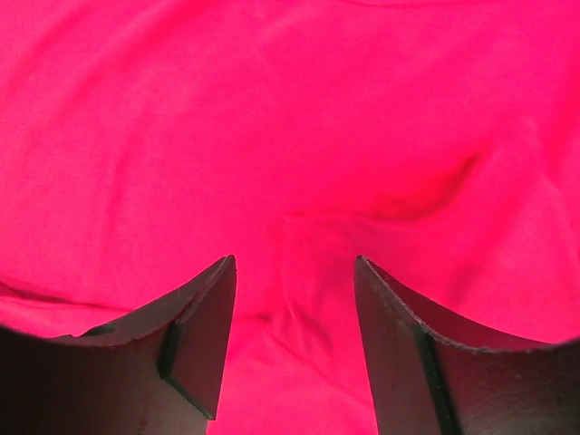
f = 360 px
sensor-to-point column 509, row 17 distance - 18.2 cm
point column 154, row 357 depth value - 6.6 cm
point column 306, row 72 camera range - 20.5 cm
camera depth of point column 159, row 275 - 23.7 cm
